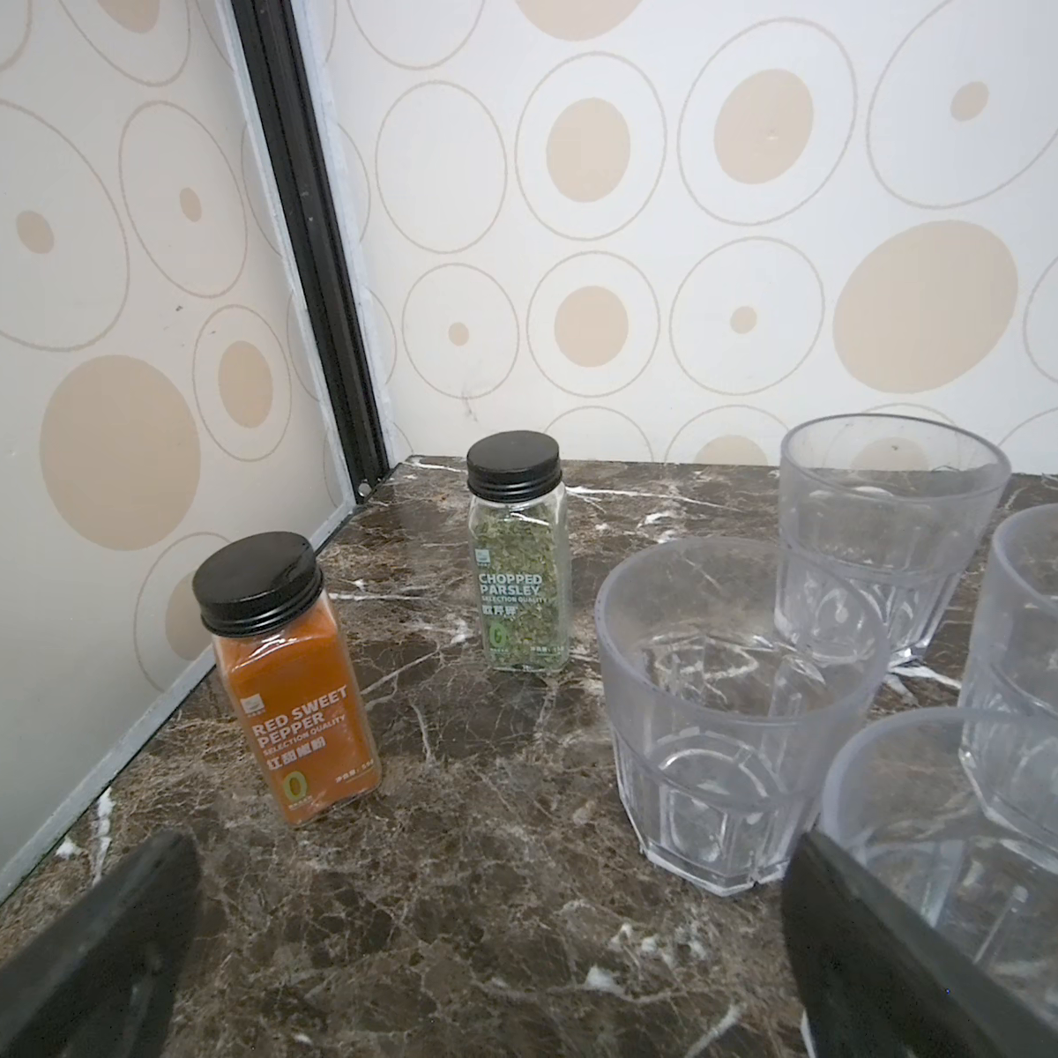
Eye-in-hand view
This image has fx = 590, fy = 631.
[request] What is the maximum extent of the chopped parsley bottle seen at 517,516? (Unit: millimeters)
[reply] 110 mm
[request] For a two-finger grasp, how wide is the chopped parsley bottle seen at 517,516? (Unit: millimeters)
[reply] 45 mm
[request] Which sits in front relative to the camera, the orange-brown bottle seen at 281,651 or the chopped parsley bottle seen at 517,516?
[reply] the orange-brown bottle
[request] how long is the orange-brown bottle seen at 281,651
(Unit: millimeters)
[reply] 107 mm
